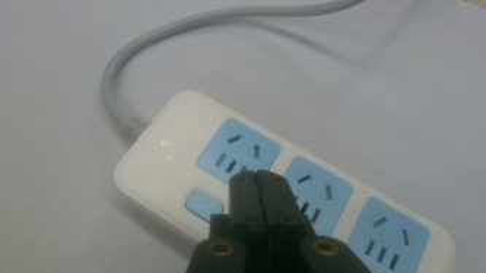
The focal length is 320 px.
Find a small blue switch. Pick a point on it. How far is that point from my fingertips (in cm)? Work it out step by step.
Where the fingertips would meet: at (252, 193), depth ≈ 11.2 cm
Small blue switch: at (205, 203), depth ≈ 15.6 cm
Forward = object depth - fingertip depth = 15.6 - 11.2 = 4.4 cm
Right of the fingertips ≈ -2.0 cm
Down from the fingertips ≈ 0.8 cm
Straight-line distance = √(forward² + right² + down²) = √(4.4² + (-2.0)² + 0.8²) = 4.9 cm
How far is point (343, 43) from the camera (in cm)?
23.7
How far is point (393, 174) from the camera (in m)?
0.20
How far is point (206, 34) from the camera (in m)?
0.23
